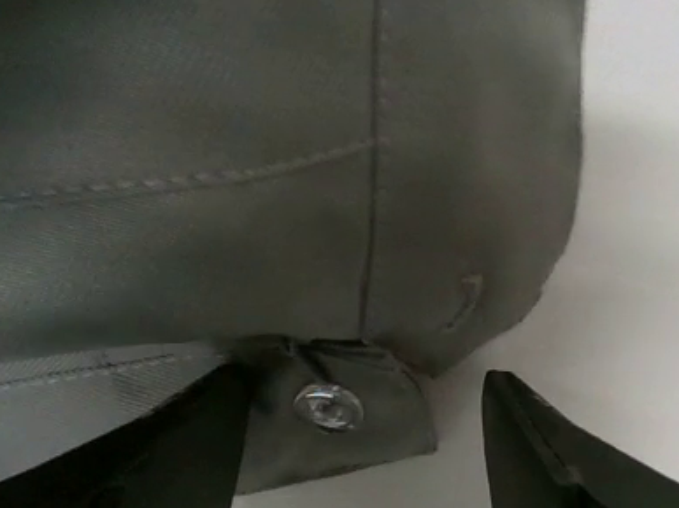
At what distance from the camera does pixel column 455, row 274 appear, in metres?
Approximately 0.134 m
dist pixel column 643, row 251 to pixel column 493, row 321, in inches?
Approximately 1.3 in
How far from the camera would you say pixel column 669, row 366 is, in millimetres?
Approximately 144 mm
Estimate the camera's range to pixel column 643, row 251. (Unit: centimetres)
Approximately 13.5 cm
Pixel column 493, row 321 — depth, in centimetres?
Approximately 14.1 cm
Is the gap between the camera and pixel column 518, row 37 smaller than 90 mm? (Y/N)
N
